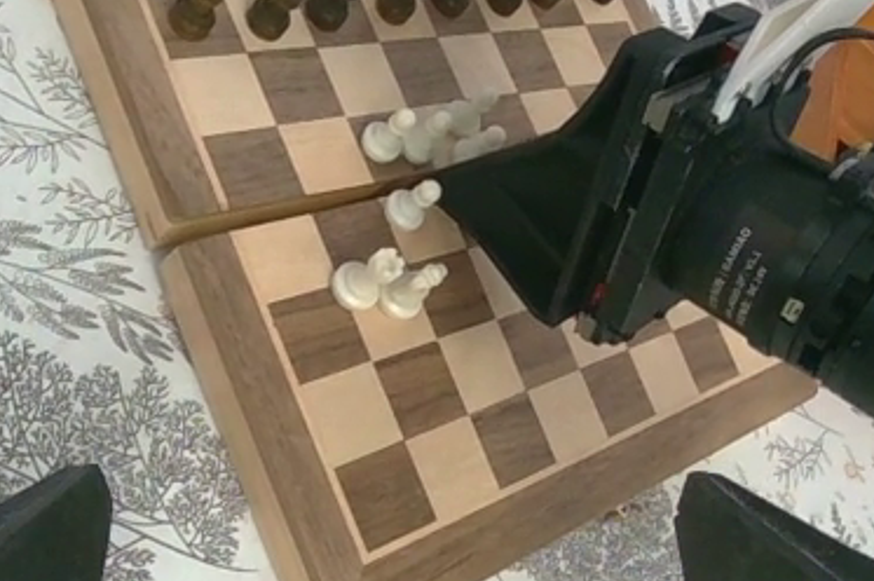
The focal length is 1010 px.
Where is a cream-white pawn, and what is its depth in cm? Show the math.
Location: (362, 277)
Endpoints: (333, 294), (403, 268)
Span in the image = sqrt((403 - 333)^2 + (294 - 268)^2) = 75 px
Real span ≈ 2.6 cm
Depth = focal length * real span / span in the image = 1010 * 2.6 / 75 = 35.0 cm
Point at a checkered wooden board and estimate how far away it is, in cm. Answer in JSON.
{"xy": [230, 111], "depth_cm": 35.5}
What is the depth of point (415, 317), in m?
0.371
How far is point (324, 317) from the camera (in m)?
0.350
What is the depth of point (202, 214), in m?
0.337
